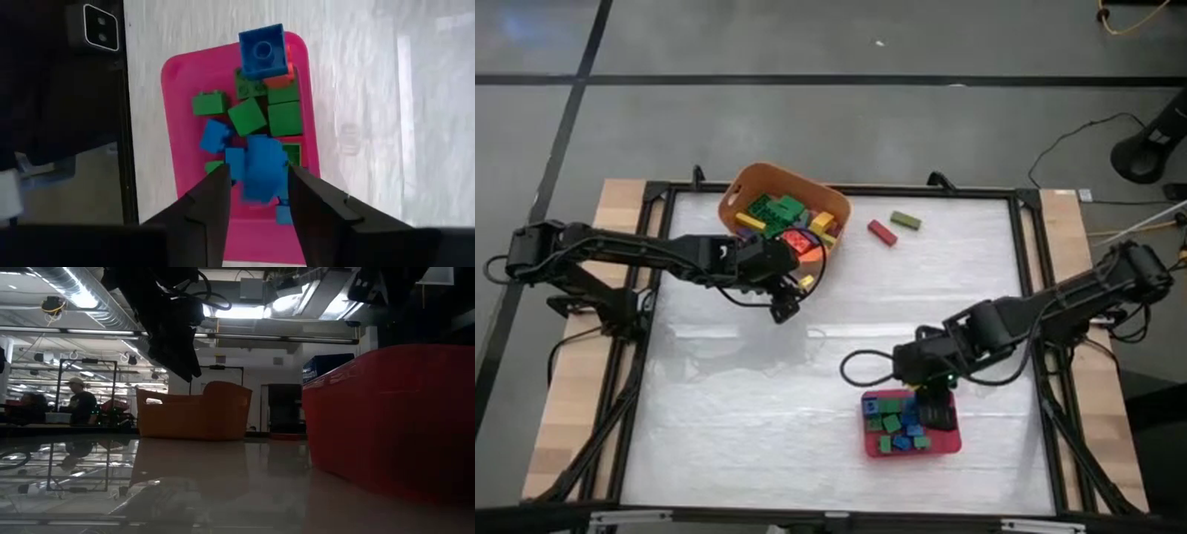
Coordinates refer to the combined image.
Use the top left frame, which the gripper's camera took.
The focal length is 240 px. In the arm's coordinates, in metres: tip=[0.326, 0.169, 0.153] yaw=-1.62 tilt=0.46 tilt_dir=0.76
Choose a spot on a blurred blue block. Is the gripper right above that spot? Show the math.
Blurred blue block: at (263, 175)
Spot straight below the gripper: (292, 148)
Offset right in the picture ≈ -0.022 m
Offset up in the picture ≈ -0.023 m
Picture right, in the arm's axes = (cos(yaw), sin(yaw)) = (cos(-1.62), sin(-1.62)) = (-0.049, -0.999)
Picture up, in the arm's axes = (-sin(yaw), cos(yaw)) = (0.999, -0.049)
Move = offset right * picture right + offset up * picture up = -0.022 * (-0.049, -0.999) + (-0.023) * (0.999, -0.049) = (-0.022, 0.023) m
Target = tip + move = (0.326, 0.169) + (-0.022, 0.023) = (0.304, 0.192) m
Length of the move = sqrt((-0.022)^2 + 0.023^2) = 0.032 m
Lined up (within 0.02 m)? 0.032 >= 0.02, so no
